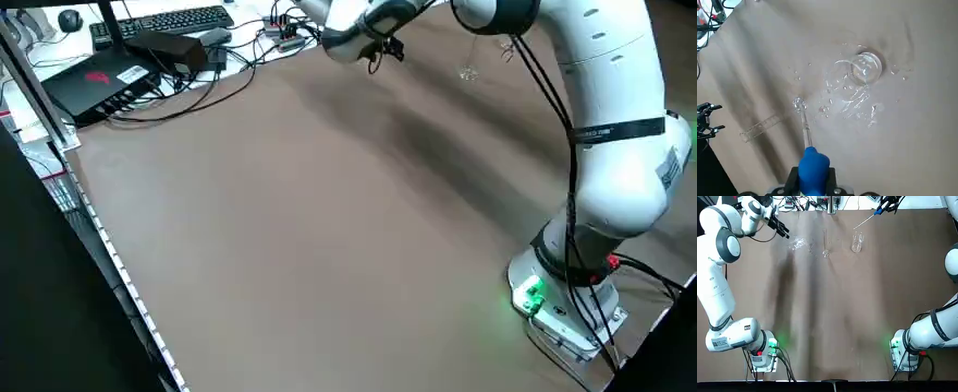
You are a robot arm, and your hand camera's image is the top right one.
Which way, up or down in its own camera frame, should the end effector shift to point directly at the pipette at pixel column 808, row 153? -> up
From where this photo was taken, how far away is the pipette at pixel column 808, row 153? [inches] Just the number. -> 6.0
